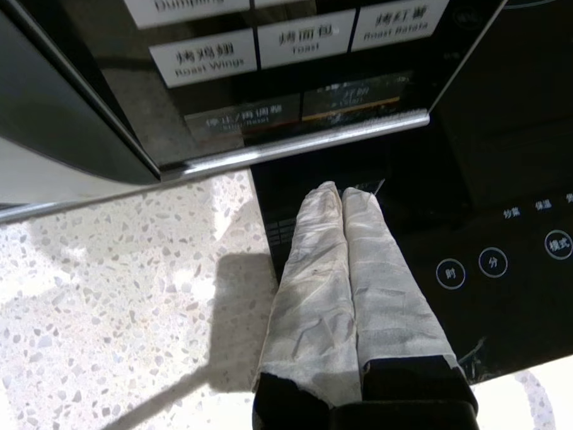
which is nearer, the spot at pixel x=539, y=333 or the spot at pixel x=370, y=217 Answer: the spot at pixel x=370, y=217
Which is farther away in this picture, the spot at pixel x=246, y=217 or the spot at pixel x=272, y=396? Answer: the spot at pixel x=246, y=217
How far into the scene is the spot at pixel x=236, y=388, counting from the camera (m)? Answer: roughly 0.161 m
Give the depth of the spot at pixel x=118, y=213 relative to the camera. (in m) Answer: roughly 0.179 m
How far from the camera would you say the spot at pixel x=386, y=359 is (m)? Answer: roughly 0.073 m
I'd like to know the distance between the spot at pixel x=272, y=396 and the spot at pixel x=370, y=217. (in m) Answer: roughly 0.057 m
